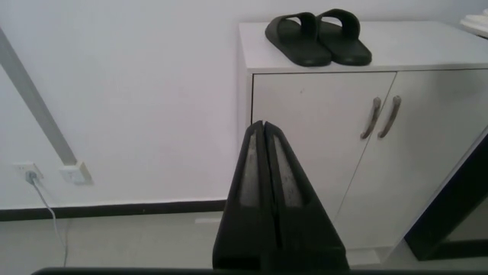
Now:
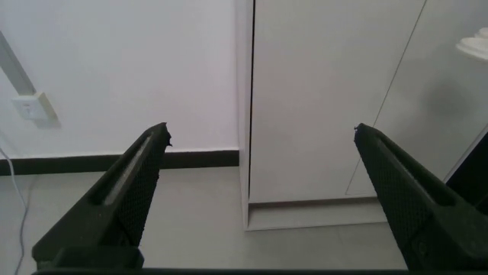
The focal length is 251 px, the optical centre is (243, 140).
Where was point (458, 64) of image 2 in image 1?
[397, 180]
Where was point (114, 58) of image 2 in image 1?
[141, 140]
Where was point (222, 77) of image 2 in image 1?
[226, 152]
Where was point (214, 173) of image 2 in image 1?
[217, 218]
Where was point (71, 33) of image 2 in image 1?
[109, 125]
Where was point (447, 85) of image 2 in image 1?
[391, 191]
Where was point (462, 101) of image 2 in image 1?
[403, 198]
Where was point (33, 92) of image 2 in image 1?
[75, 162]
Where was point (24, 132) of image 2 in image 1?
[64, 188]
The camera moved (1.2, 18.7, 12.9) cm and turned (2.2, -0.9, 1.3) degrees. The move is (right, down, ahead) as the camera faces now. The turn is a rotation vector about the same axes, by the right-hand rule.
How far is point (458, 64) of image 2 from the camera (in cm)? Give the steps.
In image 1: (397, 180)
Lens distortion: small
Corrected for the turn = (397, 180) rotated by (-2.2, 0.9, -1.3) degrees = (405, 187)
Shift in y = 187 - 64 = 123 px
Pixels from centre = 187 - 140 = 47 px
Depth = (focal length * move down - pixels from centre * move ahead) / shift = (251 * 18.7 - 47 * 12.9) / 123 = (4693.7 - 606.3) / 123 = 4087.4 / 123 = 33.2 cm
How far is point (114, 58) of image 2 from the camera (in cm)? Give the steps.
In image 1: (141, 140)
Lens distortion: small
Corrected for the turn = (141, 140) rotated by (-2.2, 0.9, -1.3) degrees = (146, 152)
Shift in y = 152 - 58 = 94 px
Pixels from centre = 152 - 140 = 12 px
Depth = (focal length * move down - pixels from centre * move ahead) / shift = (251 * 18.7 - 12 * 12.9) / 94 = (4693.7 - 154.8) / 94 = 4538.9 / 94 = 48.3 cm
